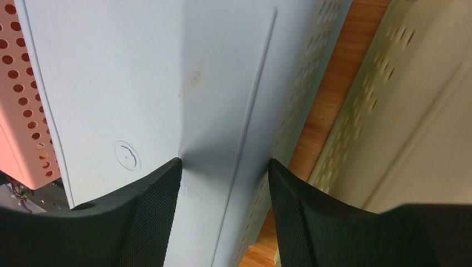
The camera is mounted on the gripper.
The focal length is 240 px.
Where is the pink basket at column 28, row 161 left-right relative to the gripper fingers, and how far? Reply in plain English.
It's 23.8 centimetres left.

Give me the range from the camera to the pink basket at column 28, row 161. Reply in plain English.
Its depth is about 28.1 centimetres.

